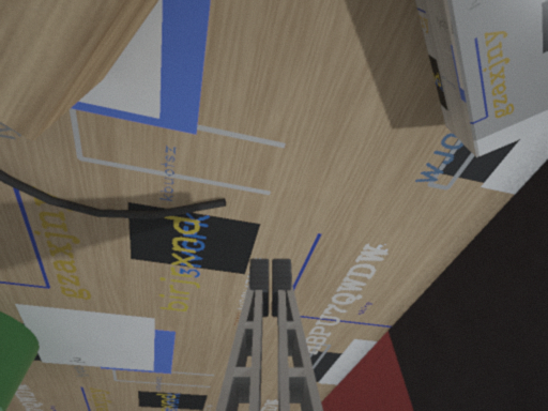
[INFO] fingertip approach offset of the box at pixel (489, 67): 2.6 centimetres
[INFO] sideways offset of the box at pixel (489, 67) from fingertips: Right by 7.0 centimetres
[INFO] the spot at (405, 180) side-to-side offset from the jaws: Right by 6.9 centimetres
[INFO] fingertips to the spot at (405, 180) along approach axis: 5.2 centimetres
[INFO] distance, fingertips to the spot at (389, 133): 8.3 centimetres
